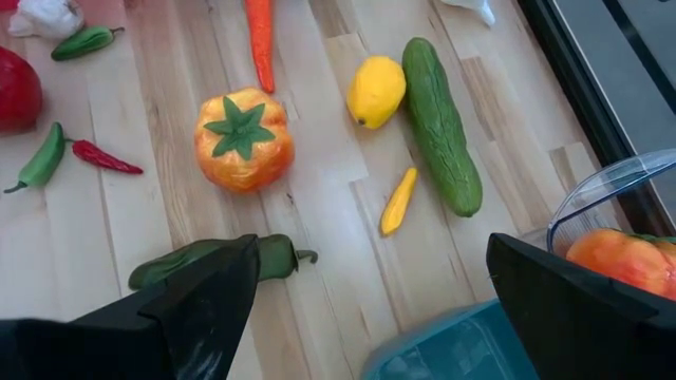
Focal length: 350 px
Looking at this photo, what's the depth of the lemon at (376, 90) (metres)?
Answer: Depth: 0.285 metres.
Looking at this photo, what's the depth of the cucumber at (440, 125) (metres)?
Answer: Depth: 0.291 metres.
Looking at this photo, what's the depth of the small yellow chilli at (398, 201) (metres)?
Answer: Depth: 0.295 metres.
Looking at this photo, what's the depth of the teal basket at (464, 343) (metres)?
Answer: Depth: 0.278 metres.
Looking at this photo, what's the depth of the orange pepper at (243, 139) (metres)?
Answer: Depth: 0.243 metres.
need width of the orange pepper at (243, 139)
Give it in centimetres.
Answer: I'd put it at 6.6 centimetres.
